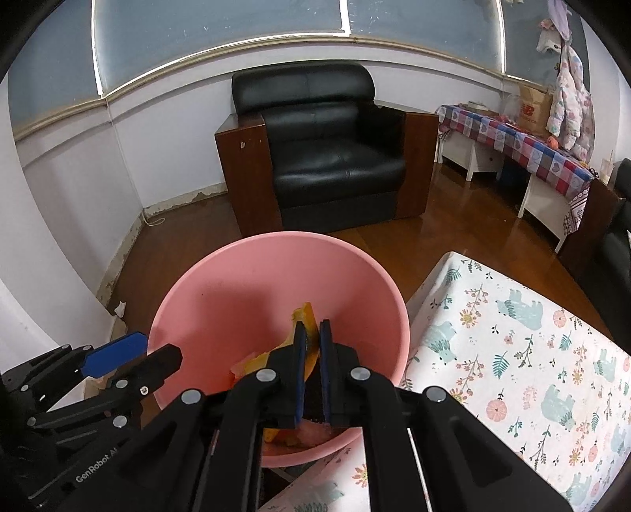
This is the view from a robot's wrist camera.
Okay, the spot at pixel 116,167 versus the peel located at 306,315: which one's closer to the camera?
the peel located at 306,315
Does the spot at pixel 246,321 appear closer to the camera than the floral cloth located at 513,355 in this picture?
no
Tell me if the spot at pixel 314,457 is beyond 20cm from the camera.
no
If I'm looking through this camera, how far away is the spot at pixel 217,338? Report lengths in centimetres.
approx. 27.5cm
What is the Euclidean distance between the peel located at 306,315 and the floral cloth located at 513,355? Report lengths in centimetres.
approx. 21.2cm
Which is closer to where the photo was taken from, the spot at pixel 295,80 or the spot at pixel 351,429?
the spot at pixel 351,429
